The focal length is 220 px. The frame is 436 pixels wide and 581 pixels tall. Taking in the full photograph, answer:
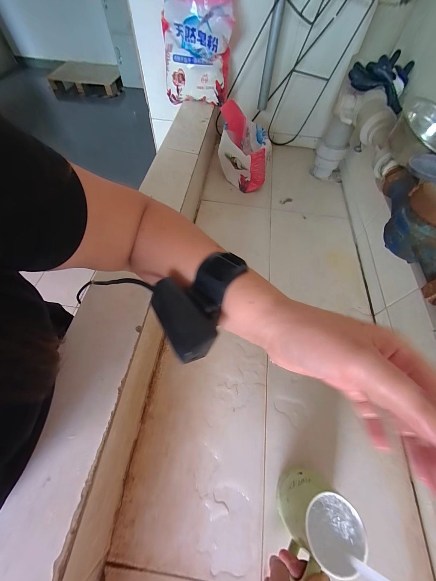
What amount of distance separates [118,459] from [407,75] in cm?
100.4

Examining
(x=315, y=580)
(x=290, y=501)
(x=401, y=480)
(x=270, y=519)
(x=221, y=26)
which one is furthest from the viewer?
(x=221, y=26)

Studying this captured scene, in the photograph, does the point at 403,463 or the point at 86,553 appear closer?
the point at 86,553

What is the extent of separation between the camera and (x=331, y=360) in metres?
0.126

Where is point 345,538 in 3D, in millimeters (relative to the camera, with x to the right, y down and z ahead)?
(152, 295, 258)

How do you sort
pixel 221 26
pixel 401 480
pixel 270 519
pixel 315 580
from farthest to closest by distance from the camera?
pixel 221 26
pixel 401 480
pixel 270 519
pixel 315 580

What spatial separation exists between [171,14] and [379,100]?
0.634m

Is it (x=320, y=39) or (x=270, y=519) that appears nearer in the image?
(x=270, y=519)

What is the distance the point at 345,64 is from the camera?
2.222ft

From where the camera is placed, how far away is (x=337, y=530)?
0.860 feet

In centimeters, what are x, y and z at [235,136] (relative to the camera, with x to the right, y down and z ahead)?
(5.2, -46.6, 65.8)

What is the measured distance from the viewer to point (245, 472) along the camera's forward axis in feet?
1.202

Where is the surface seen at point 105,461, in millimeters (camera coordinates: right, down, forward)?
(-145, 220, 280)

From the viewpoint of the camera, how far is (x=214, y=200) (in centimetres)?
70.6

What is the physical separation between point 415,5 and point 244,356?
2.746ft

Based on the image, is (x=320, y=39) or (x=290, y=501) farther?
(x=320, y=39)

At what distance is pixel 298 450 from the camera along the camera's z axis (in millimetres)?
377

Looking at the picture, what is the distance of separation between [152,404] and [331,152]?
905 mm

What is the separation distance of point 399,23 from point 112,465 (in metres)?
1.032

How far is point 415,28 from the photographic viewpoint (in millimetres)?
495

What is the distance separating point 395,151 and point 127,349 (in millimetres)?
558

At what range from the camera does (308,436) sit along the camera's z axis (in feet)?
1.265

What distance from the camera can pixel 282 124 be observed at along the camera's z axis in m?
0.857
